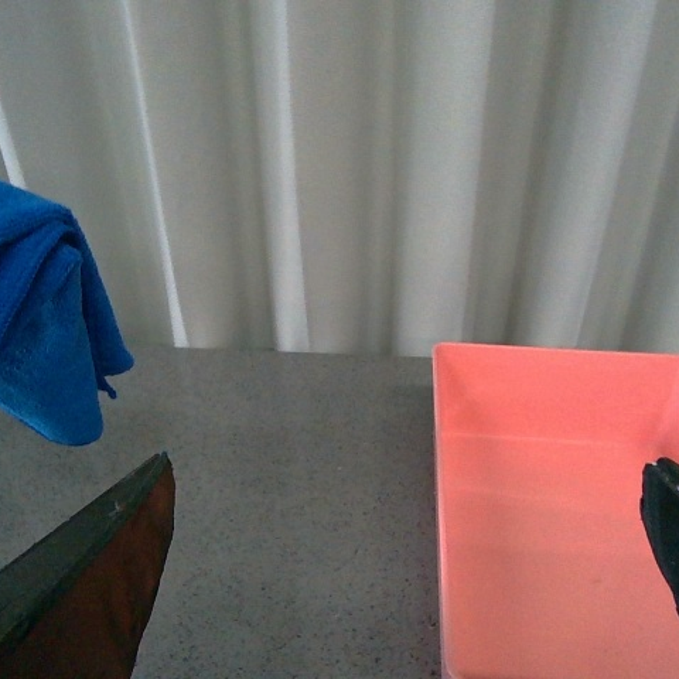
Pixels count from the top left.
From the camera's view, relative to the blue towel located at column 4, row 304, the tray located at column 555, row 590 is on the right.
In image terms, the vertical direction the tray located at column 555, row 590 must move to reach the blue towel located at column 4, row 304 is up.
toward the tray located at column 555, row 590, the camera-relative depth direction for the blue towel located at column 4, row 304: farther
